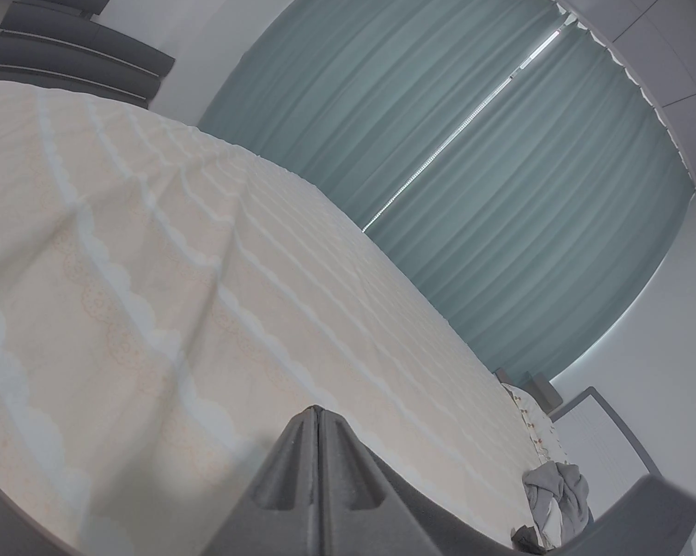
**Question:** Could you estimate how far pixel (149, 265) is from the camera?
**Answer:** Around 13.0 centimetres.

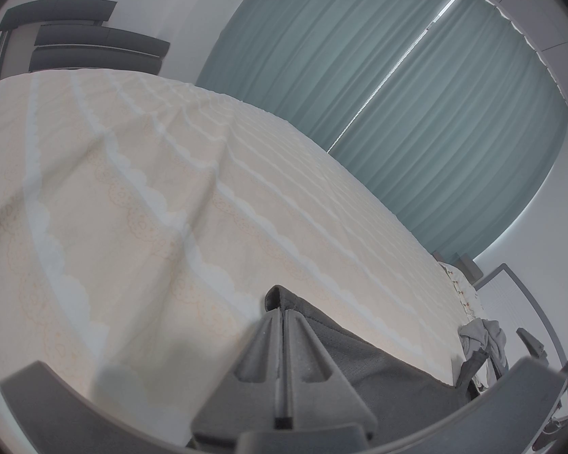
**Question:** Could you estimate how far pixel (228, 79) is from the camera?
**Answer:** Around 131.7 centimetres.

